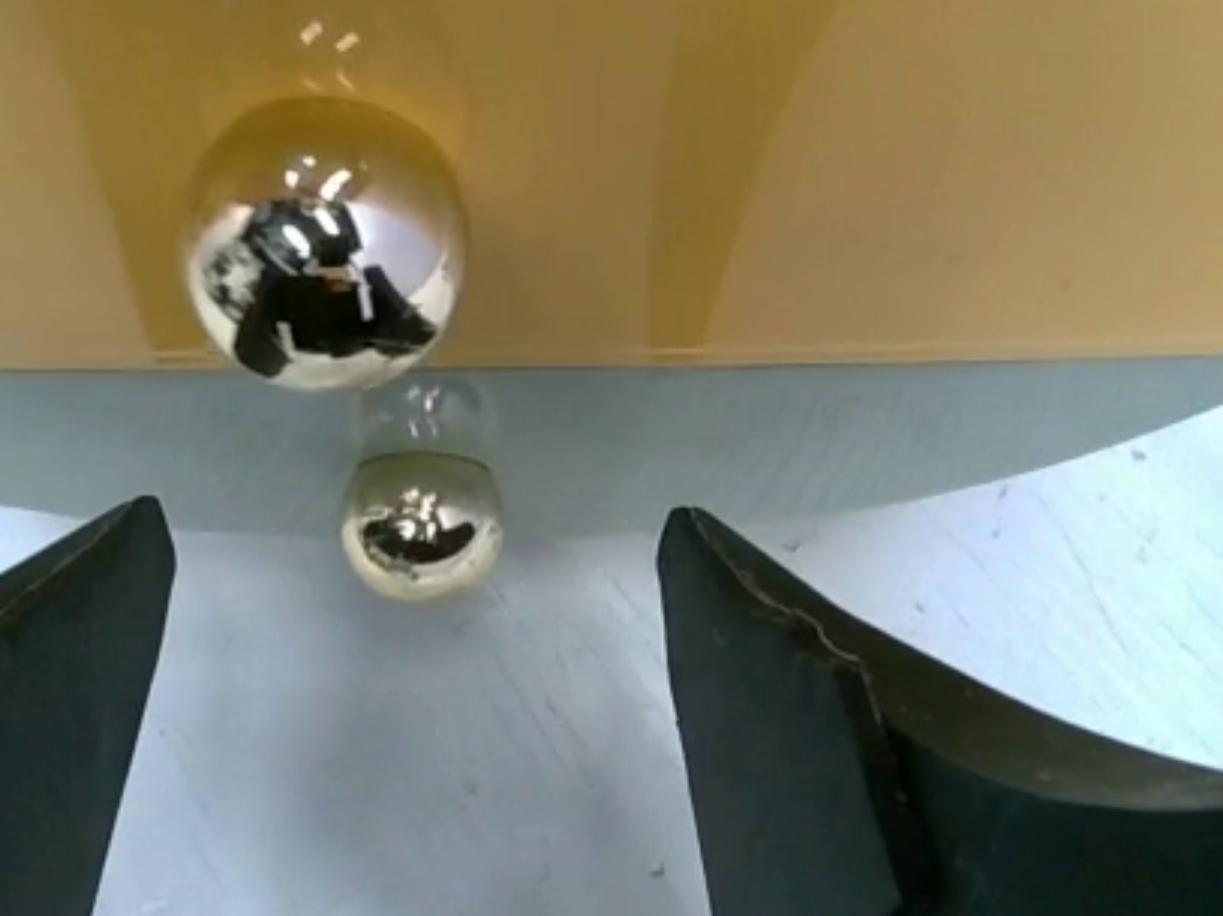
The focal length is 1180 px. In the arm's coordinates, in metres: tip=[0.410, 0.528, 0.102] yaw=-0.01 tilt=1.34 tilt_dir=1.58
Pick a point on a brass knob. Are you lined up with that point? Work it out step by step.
Brass knob: at (329, 223)
Where the gripper would land, going straight down: (410, 536)
Offset right in the image ≈ 0.001 m
Offset up in the image ≈ 0.000 m
Image right, in the arm's axes = (cos(yaw), sin(yaw)) = (cos(-0.01), sin(-0.01)) = (1.000, -0.010)
Image up, in the arm's axes = (-sin(yaw), cos(yaw)) = (0.010, 1.000)
Move = offset right · image right + offset up · image up = 0.001 · (1.000, -0.010) + 0.000 · (0.010, 1.000) = (0.001, 0.000) m
Target = tip + move = (0.410, 0.528) + (0.001, 0.000) = (0.411, 0.528) m
Length of the move = √(0.001² + 0.000²) = 0.001 m
Lined up (within 0.02 m)? 0.001 < 0.02, so yes
